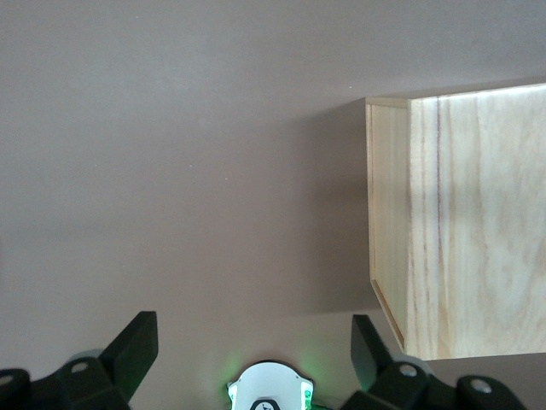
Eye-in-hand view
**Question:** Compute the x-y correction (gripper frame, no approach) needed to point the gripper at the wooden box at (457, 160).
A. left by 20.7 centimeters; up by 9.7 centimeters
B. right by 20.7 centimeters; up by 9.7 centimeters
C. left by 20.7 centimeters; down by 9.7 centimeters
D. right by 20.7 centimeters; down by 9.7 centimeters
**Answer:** B

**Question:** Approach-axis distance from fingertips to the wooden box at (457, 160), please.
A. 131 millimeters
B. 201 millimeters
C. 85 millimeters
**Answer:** B

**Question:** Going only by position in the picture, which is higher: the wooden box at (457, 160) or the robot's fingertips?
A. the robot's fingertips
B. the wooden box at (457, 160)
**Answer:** B

